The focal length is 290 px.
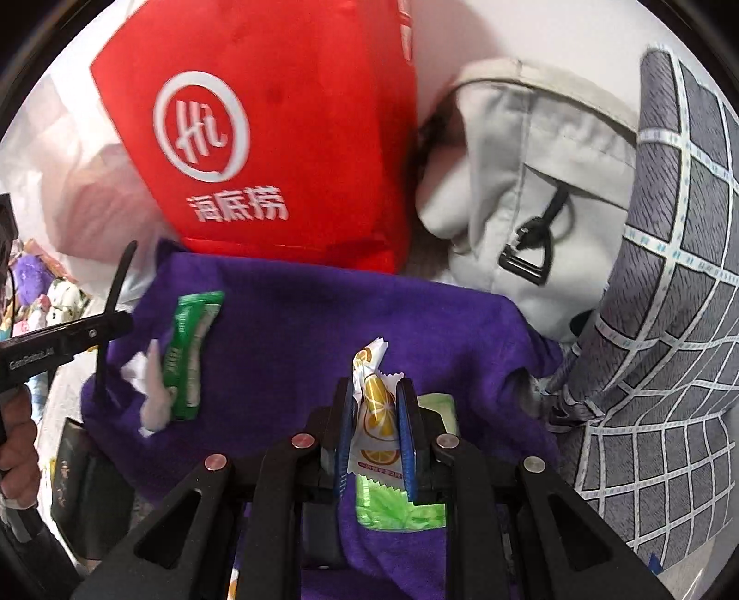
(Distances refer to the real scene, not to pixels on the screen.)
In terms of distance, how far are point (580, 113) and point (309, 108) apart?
134 mm

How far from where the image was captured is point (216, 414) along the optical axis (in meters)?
0.179

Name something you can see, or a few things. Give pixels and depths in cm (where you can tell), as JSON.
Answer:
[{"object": "orange-print candy sachet", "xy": [375, 406], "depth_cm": 10.6}, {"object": "white crumpled tissue", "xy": [150, 392], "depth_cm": 17.1}, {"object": "green packet", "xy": [192, 355], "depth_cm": 20.1}, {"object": "beige bag", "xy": [530, 184], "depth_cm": 12.7}, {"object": "dark booklet", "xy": [69, 471]}, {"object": "grey checked cushion", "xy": [670, 323]}]

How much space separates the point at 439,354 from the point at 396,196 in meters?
0.104

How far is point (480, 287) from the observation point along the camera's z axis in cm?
18.2

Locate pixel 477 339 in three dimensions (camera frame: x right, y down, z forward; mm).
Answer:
(61, 15, 162)

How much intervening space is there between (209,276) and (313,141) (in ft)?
0.569

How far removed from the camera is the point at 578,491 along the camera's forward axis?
3.91 inches

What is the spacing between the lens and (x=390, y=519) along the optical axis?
0.389 ft

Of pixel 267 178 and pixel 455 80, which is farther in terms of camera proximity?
pixel 267 178

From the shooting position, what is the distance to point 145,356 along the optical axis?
0.656 feet

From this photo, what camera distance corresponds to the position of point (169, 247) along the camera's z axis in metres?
0.242

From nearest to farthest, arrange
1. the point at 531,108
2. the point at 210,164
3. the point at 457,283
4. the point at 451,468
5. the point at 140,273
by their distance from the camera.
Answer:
the point at 451,468 < the point at 531,108 < the point at 210,164 < the point at 457,283 < the point at 140,273

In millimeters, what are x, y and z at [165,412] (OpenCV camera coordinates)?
(-162, 76, 165)

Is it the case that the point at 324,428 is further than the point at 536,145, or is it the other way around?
the point at 536,145

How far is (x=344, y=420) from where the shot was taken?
9.0cm

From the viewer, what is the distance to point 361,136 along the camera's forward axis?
123mm

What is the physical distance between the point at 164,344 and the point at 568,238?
329mm
